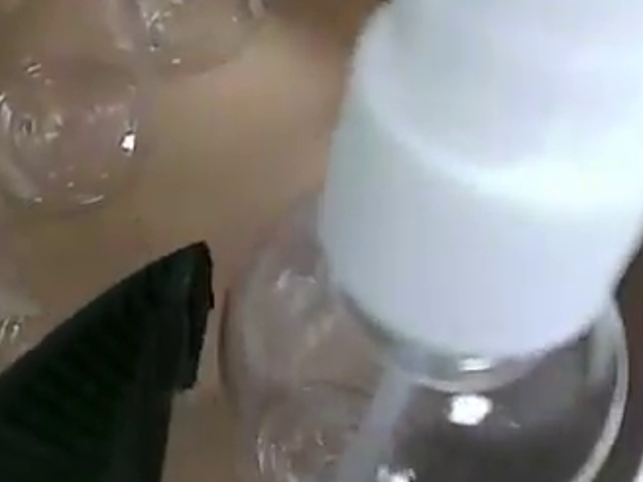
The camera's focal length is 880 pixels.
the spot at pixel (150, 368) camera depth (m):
0.105
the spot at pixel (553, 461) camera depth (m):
0.093
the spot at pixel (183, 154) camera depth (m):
0.189
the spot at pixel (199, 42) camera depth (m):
0.197
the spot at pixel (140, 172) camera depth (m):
0.187
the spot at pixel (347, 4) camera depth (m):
0.206
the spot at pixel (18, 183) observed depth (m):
0.181
